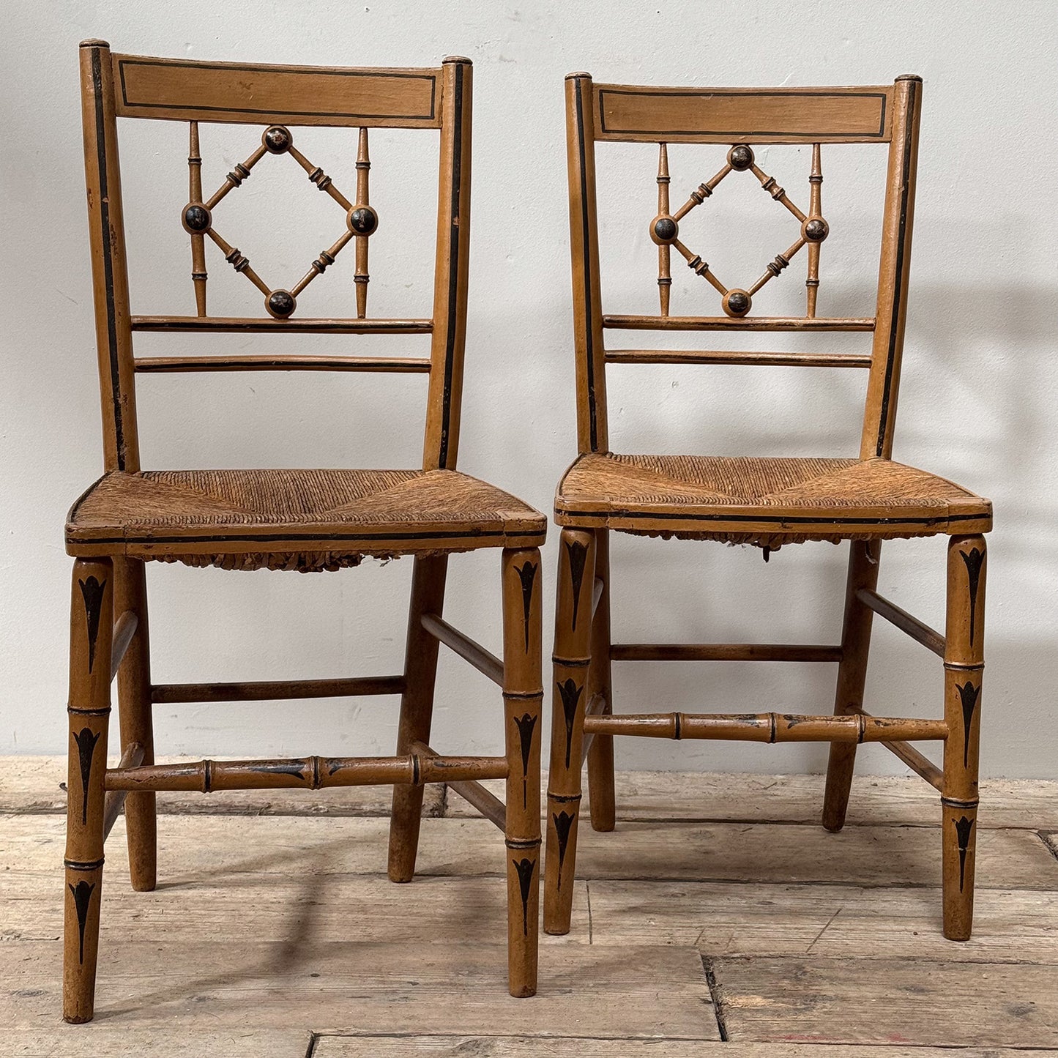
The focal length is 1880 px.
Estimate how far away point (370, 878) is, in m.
1.93
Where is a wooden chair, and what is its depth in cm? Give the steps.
Location: (285, 499)
Edge pixels: (86, 1018), (271, 70)
Span in the image = √((271 - 86)² + (1018 - 70)²) = 966 px
Actual span ≈ 91.4 cm
Distance from the camera = focal length × actual span / span in the image = 1880 × 91.4 / 966 = 177.9 cm
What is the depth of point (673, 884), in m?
1.92
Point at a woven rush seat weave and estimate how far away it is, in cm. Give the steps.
Location: (295, 516)
Edge pixels: (71, 516), (541, 516)
Span in the image = 541 - 71 = 470 px
Actual span ≈ 40.9 cm
Distance from the camera = focal length × actual span / span in the image = 1880 × 40.9 / 470 = 163.6 cm
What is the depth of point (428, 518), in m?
1.63
